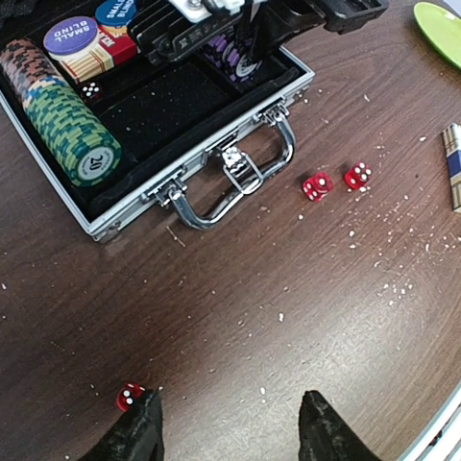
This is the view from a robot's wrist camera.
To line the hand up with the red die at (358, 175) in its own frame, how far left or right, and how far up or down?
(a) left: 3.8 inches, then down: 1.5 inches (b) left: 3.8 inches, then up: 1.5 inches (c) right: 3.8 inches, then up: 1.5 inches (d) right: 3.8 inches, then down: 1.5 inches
(c)
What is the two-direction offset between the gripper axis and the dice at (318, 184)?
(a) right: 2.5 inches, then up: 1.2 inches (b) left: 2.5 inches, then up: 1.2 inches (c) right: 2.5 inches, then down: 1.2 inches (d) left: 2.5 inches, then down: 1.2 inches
(a)
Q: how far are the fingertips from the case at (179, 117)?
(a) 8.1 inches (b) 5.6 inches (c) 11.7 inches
(a)
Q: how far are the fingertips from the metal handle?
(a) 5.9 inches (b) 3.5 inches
(a)
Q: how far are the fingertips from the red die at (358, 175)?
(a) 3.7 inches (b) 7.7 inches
(b)
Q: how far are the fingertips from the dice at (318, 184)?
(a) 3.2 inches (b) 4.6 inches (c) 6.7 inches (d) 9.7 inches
(c)
